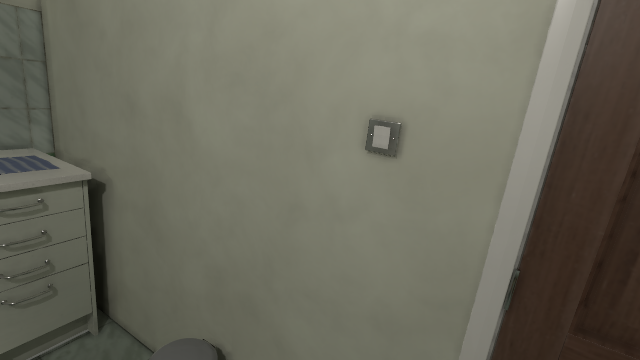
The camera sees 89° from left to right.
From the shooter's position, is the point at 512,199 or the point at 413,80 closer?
the point at 512,199

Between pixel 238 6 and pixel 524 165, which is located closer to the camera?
pixel 524 165

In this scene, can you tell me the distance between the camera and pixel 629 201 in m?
0.56

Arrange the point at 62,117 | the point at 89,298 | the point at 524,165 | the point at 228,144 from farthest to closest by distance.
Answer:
the point at 62,117 > the point at 89,298 > the point at 228,144 > the point at 524,165

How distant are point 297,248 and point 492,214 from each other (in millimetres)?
589

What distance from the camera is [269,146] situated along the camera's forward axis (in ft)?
3.50

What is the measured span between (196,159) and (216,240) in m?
0.33

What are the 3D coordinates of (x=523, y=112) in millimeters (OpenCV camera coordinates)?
(431, -143, 692)

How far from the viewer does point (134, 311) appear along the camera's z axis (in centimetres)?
172.5

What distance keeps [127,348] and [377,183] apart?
1646 millimetres

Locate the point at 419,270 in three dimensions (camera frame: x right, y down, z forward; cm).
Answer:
(26.5, 24.1, 87.0)

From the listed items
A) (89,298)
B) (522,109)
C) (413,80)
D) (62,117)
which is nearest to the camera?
(522,109)

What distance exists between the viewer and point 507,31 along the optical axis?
26.89 inches

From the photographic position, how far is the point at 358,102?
2.889 feet

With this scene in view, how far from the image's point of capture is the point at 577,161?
0.57 metres

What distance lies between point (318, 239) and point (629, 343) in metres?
0.72

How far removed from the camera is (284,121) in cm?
101.8

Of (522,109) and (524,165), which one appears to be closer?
(524,165)

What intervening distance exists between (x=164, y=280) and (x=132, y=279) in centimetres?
28.7

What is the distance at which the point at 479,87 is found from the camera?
2.384 feet

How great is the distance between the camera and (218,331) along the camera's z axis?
137.4 cm

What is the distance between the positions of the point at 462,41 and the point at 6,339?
2059mm

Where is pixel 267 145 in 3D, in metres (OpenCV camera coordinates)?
(-0.172, -0.113, 1.069)
